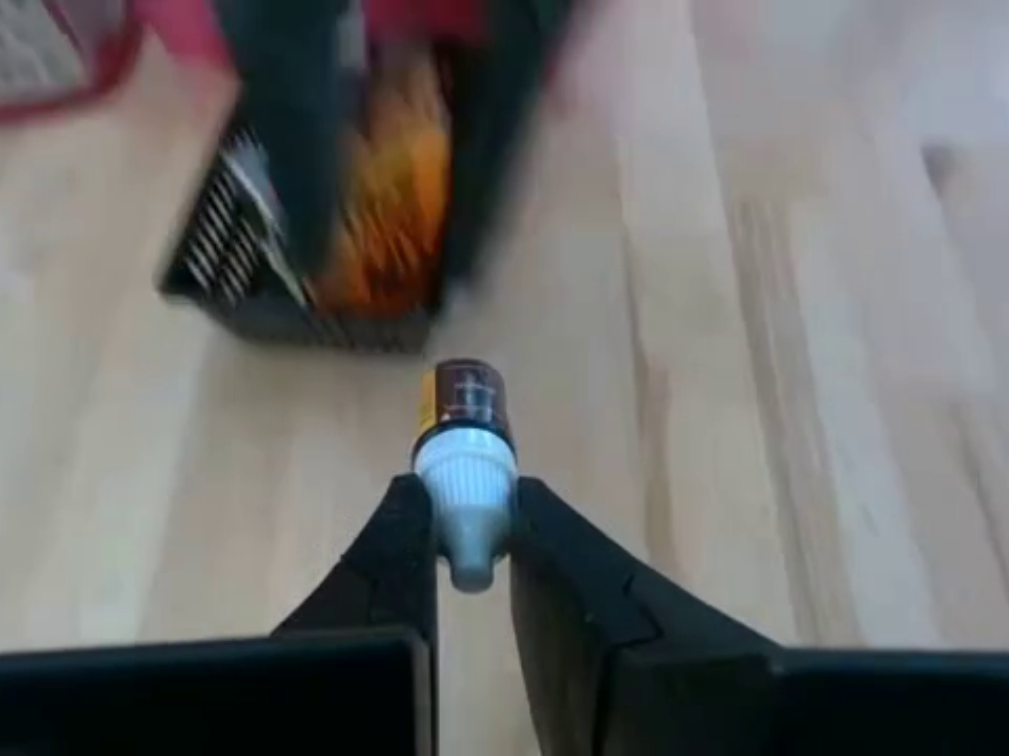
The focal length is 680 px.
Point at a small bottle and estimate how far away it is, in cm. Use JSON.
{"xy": [461, 450], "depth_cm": 10.8}
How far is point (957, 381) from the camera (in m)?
0.266
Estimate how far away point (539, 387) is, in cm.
28.1
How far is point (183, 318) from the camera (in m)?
0.314
